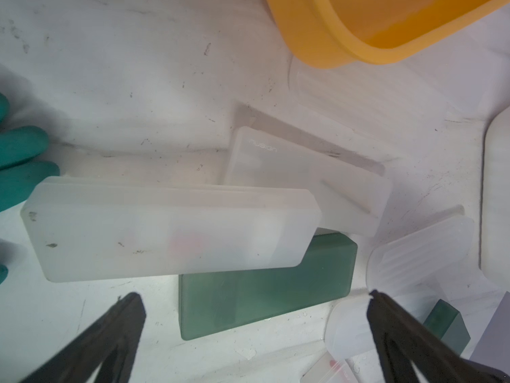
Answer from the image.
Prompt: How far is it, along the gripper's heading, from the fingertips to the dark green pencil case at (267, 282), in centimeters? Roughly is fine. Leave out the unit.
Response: 10

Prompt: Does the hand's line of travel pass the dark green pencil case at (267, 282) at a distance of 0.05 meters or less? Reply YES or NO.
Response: NO

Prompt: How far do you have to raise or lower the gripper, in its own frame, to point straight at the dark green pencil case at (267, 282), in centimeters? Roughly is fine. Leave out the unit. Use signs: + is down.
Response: 10

